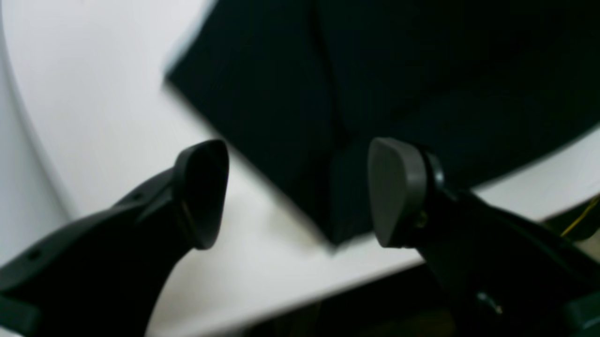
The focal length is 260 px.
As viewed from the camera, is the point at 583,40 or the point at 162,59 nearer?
the point at 583,40

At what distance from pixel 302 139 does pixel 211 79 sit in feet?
0.34

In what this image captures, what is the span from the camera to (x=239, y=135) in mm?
247

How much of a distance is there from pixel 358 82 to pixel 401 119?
0.158 ft

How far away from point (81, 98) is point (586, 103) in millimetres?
460

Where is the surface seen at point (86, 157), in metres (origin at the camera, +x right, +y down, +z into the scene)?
(-0.253, -0.016, 0.292)

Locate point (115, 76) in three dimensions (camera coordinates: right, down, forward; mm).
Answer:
(-197, -98, 262)

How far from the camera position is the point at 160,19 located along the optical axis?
23.8 cm

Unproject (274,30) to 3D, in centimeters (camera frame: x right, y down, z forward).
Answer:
(-2.6, -12.3, 22.0)

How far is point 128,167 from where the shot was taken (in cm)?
28.2

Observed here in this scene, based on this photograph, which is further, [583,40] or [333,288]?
[333,288]

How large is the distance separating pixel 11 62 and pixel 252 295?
15.17 inches

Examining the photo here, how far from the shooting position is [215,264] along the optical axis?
11.03 inches

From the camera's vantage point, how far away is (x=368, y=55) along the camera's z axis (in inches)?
8.32

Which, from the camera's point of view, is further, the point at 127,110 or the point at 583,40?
the point at 127,110

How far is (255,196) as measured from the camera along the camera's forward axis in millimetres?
255

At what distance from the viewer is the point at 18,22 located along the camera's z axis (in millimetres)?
271

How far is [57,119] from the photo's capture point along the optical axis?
0.29 meters

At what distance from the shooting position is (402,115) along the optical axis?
0.649 ft

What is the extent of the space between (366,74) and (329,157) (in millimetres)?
77

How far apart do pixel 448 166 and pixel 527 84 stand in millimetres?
86
